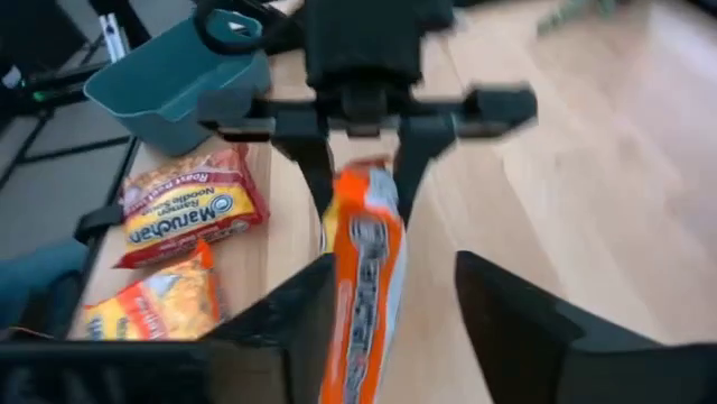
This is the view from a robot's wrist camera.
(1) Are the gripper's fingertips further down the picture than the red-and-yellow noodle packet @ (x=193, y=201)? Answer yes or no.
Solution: Yes
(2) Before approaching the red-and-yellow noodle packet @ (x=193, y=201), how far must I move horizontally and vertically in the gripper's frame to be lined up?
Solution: Left 16.8 centimetres, down 6.0 centimetres
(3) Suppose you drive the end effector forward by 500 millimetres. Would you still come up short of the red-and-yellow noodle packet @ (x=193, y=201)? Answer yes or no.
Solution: No
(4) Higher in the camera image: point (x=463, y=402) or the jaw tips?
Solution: The jaw tips
